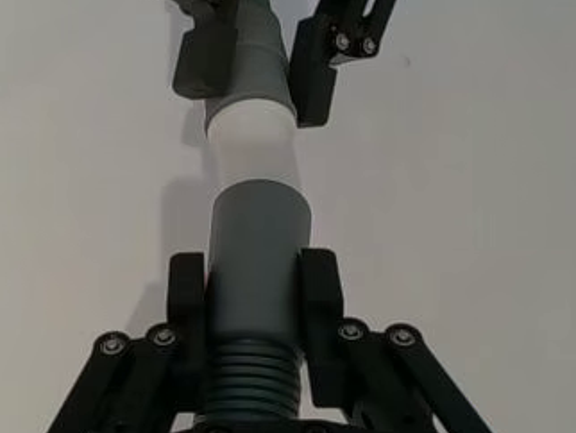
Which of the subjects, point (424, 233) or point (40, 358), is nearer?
point (40, 358)

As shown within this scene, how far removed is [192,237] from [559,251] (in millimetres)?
248

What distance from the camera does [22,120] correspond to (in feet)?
0.978

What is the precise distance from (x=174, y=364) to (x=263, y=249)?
0.118 feet

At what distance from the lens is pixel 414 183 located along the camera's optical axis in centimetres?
40.3

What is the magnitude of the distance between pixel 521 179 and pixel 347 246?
0.474ft

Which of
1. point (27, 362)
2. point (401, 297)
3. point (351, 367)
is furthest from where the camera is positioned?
point (401, 297)

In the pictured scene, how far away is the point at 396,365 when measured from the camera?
0.504 ft

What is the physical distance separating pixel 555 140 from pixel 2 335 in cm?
36.8

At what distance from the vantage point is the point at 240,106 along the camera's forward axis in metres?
0.188

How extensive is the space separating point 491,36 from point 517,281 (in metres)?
0.169

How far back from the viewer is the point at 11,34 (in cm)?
30.8

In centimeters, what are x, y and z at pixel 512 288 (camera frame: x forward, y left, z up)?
(42.0, -12.8, -4.1)

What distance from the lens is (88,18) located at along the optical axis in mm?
329

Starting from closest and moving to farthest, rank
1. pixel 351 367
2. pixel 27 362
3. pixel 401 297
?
pixel 351 367 → pixel 27 362 → pixel 401 297

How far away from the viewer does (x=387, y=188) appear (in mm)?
392

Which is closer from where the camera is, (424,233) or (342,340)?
(342,340)

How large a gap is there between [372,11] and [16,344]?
182mm

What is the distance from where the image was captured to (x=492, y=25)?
486 millimetres

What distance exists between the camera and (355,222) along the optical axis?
37.7cm

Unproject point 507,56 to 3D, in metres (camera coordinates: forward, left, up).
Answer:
(0.482, -0.147, 0.108)

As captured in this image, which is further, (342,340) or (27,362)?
(27,362)

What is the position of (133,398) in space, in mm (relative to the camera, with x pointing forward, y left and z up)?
(141, 31, -37)
